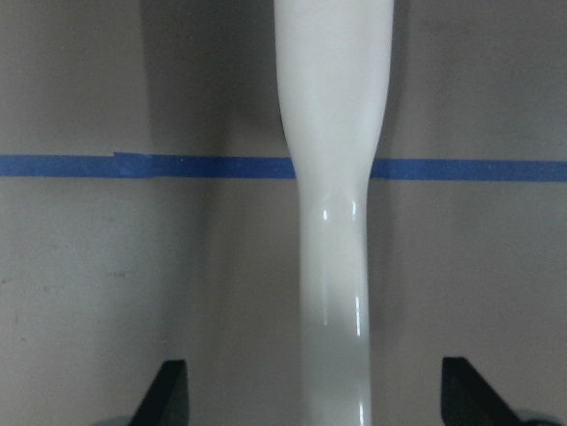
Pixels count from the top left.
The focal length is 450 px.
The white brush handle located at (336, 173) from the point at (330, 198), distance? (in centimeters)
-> 0.9 centimeters
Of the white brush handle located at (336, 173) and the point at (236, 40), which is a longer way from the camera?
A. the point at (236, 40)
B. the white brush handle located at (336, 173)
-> A.
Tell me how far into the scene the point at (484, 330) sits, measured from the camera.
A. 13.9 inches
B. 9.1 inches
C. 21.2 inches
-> B.
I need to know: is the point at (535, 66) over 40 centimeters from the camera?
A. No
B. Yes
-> A.
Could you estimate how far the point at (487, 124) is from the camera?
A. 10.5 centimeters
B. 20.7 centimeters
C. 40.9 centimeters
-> B.
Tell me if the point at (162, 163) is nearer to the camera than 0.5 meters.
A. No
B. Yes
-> B.
